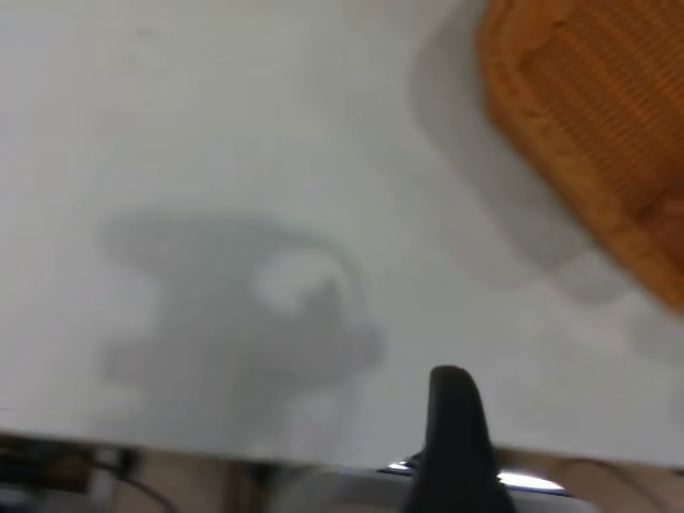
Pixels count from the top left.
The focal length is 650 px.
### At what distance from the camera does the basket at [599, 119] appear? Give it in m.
0.409 m

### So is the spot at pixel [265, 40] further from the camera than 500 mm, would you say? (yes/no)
no

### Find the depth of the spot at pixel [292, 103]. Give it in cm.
38.9 cm

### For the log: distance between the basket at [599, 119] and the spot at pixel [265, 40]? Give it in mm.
209 mm

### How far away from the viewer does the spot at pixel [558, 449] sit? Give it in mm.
417 mm

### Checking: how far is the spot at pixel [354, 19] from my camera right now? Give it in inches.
15.6 in

